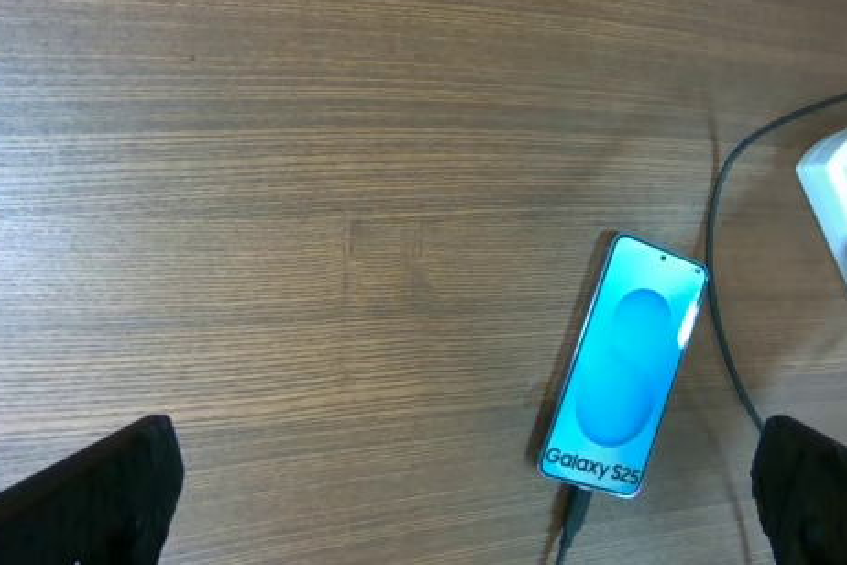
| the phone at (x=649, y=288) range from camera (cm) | 35.1 |
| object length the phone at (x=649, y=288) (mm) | 145 |
